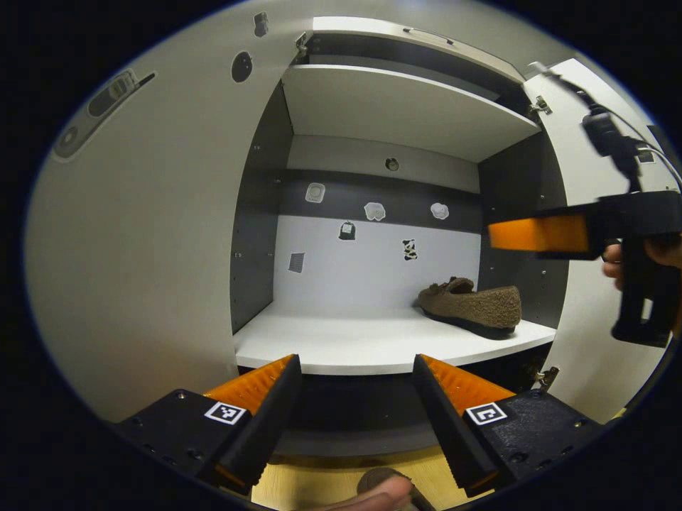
The white shelf at pixel (359, 344) is how far from point (262, 203)? [inches] Digits only.
10.6

Point (467, 332) is how far from point (457, 270)? [inches] Digits only.
9.0

Point (228, 198) is how far from point (313, 215)? [inches] Digits only.
11.5

Point (321, 322) is how far from point (366, 354)? [inches] Digits only.
5.1

Which sits in front relative to the camera, point (313, 215) or the white shelf at pixel (359, 344)?
white shelf at pixel (359, 344)

At what distance from the camera does point (366, 354) appear? [inches] Digits only.
9.2

